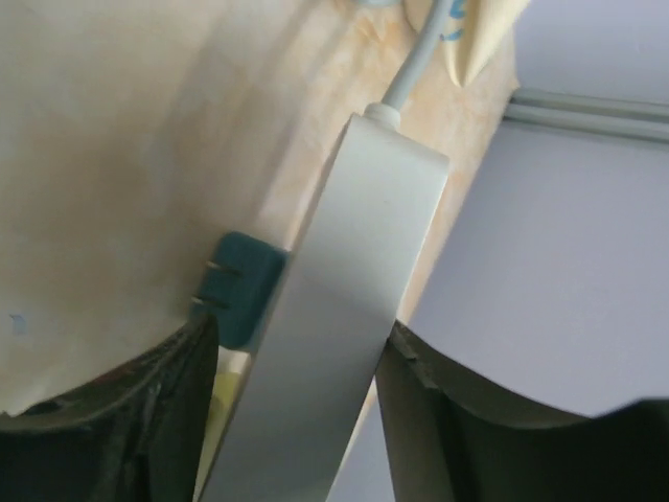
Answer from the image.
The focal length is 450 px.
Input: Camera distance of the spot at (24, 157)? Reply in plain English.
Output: It's 10.7 centimetres away.
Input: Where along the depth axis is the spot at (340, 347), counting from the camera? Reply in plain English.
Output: Around 11.3 centimetres.
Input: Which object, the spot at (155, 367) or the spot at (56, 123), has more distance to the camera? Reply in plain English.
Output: That would be the spot at (56, 123).
